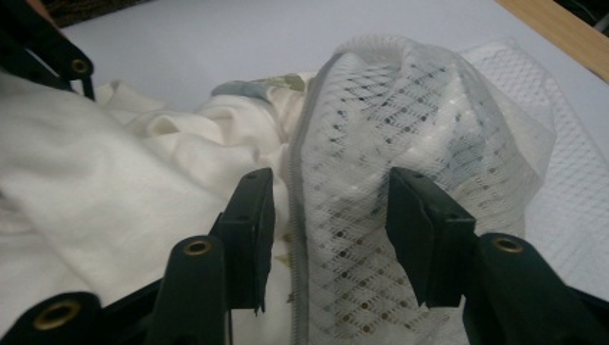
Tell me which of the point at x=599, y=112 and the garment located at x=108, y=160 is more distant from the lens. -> The point at x=599, y=112.
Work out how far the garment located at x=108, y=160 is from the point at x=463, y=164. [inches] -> Approximately 5.0 inches.
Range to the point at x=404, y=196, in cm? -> Approximately 8.8 centimeters.
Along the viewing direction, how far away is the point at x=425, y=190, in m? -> Approximately 0.084 meters.
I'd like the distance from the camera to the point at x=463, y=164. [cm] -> Approximately 11.4 centimeters.
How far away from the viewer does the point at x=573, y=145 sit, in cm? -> Approximately 24.4 centimeters.
